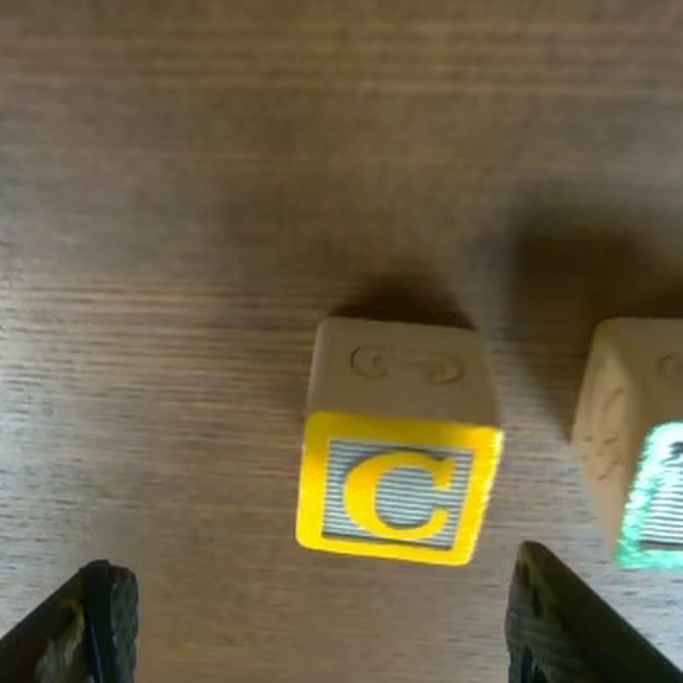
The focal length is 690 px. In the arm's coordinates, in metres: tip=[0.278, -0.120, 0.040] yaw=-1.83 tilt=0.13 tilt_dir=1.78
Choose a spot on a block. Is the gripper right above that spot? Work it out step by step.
Block: pixel (403, 411)
Where the gripper would land: (305, 493)
Offset right in the picture ≈ 0.014 m
Offset up in the picture ≈ 0.016 m
Picture right, in the arm's axes = (cos(yaw), sin(yaw)) = (cos(-1.83), sin(-1.83)) = (-0.256, -0.967)
Picture up, in the arm's axes = (-sin(yaw), cos(yaw)) = (0.967, -0.256)
Move = offset right · picture right + offset up · picture up = 0.014 · (-0.256, -0.967) + 0.016 · (0.967, -0.256) = (0.012, -0.018) m
Target = tip + move = (0.278, -0.120) + (0.012, -0.018) = (0.290, -0.138) m
Distance to move = √(0.012² + (-0.018)²) = 0.022 m
Lined up (within 0.02 m)? 0.022 ≥ 0.02, so no
